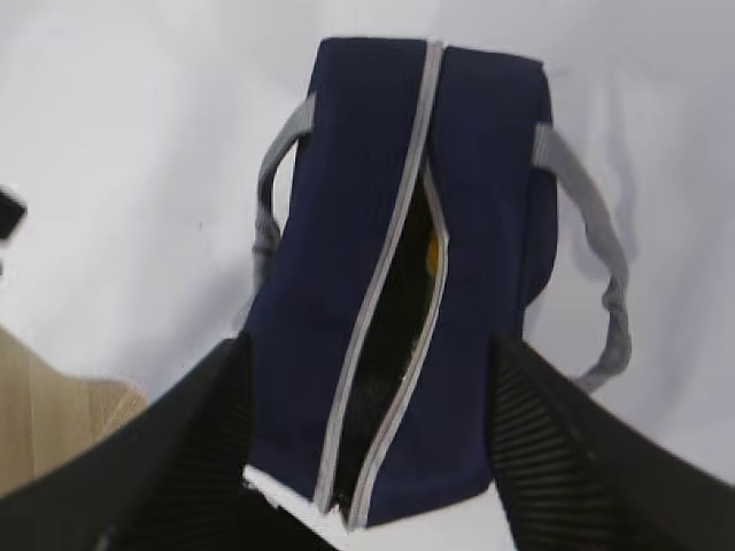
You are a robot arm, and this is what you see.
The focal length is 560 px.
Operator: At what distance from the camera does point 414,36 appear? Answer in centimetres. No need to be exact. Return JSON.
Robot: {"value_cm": 51}
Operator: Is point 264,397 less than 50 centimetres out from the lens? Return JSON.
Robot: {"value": true}
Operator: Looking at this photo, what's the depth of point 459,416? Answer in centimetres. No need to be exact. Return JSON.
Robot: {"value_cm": 22}
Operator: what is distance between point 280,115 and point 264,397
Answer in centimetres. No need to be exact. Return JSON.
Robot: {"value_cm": 35}
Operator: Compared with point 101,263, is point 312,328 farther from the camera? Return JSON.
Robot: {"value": false}
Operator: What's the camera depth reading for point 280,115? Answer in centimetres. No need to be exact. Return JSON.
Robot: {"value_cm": 51}
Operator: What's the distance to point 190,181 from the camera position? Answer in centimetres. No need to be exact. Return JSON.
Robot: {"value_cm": 51}
